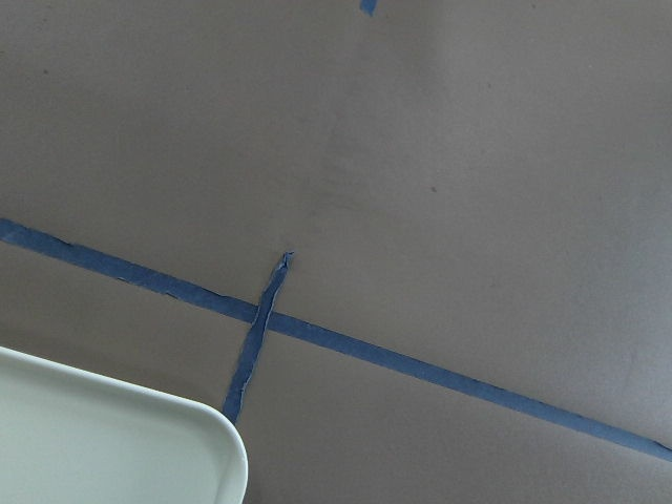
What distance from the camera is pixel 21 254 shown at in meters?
0.23

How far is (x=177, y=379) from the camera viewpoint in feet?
0.79

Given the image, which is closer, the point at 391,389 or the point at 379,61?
the point at 391,389

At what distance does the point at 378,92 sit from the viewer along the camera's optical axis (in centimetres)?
30.6

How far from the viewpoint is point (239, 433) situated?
246 mm

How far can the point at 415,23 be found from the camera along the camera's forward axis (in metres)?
0.33

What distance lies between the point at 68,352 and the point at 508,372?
9.67 inches

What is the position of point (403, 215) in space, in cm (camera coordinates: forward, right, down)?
(29.8, 4.1, -2.4)

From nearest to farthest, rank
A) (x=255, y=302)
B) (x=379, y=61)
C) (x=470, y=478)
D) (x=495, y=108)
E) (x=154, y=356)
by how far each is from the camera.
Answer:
(x=154, y=356), (x=255, y=302), (x=470, y=478), (x=379, y=61), (x=495, y=108)

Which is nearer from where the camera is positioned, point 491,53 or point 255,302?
point 255,302

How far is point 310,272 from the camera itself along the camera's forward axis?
272 millimetres

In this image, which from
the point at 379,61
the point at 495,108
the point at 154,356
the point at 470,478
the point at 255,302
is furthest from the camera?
the point at 495,108

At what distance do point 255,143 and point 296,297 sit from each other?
9.0 centimetres

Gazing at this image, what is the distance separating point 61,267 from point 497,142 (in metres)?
0.27

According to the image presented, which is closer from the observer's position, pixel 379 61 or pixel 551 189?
pixel 379 61

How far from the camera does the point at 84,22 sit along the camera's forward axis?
0.835 ft

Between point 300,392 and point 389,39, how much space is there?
22.6cm

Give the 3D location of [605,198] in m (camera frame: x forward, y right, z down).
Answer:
(0.356, 0.196, -0.041)

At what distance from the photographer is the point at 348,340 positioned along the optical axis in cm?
27.3

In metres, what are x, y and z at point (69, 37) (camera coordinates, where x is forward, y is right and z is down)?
(0.251, -0.138, -0.112)

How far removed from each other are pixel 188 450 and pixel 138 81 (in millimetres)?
191

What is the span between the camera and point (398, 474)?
0.27 m
